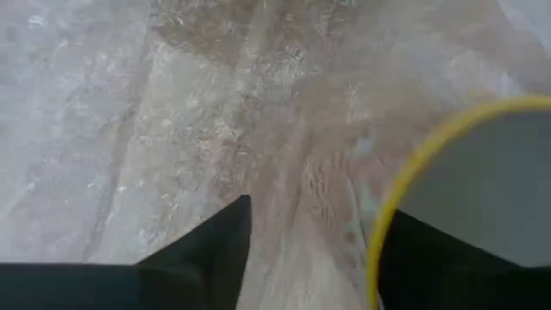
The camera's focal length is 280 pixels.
Give the 3D distance separating pixel (338, 219) and pixel (6, 165). Use cm.
Roughly 20.0 centimeters in a straight line.
Range to pixel (6, 165)? Use cm.
I'd estimate 15.3 centimeters.
What is the direct line distance between pixel (393, 156) and pixel (199, 49)? Use cm.
approx 14.8 centimeters
Say which is nearer to the lens: pixel (199, 49) or pixel (393, 156).
The nearer one is pixel (199, 49).
Estimate depth: pixel (300, 182). Use cm.
18.8 centimeters.
